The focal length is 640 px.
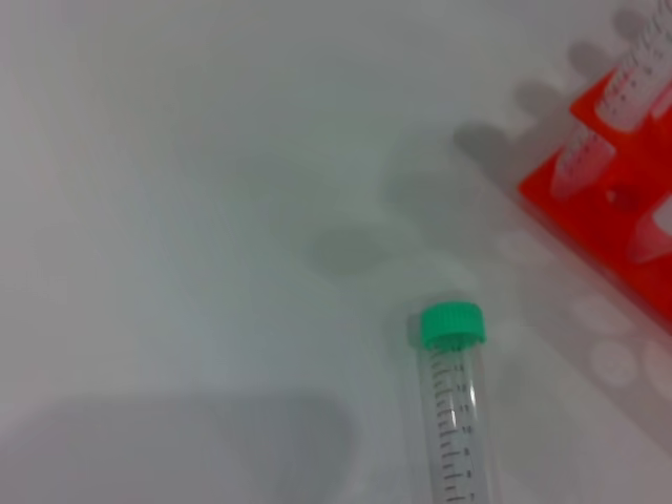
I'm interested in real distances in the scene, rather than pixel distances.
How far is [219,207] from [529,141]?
132mm

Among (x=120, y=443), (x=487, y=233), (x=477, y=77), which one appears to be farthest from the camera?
(x=477, y=77)

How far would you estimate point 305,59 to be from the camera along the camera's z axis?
278mm

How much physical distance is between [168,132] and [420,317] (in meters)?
0.121

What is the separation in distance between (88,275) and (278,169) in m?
0.080

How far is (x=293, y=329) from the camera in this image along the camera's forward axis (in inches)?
8.61

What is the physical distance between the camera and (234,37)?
279 millimetres

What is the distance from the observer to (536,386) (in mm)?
218

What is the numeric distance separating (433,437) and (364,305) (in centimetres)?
5.0

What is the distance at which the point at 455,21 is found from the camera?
298mm

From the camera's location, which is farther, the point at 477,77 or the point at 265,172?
the point at 477,77

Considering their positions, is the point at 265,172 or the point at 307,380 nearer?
the point at 307,380

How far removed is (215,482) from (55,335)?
0.233 ft

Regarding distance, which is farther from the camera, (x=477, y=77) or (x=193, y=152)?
(x=477, y=77)

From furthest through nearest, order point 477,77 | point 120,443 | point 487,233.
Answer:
1. point 477,77
2. point 487,233
3. point 120,443

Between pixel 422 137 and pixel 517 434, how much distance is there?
12.3 cm

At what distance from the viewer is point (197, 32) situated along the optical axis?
278 millimetres

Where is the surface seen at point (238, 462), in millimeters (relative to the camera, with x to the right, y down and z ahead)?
(-27, 64, 196)

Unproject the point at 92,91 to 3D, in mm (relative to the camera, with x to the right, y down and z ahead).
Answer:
(-94, -65, 257)

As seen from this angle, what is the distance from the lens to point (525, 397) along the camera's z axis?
21.6 centimetres

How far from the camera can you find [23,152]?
0.790 feet

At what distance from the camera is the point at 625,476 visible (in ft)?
0.681

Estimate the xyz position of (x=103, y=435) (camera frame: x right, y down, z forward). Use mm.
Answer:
(-68, 55, 196)
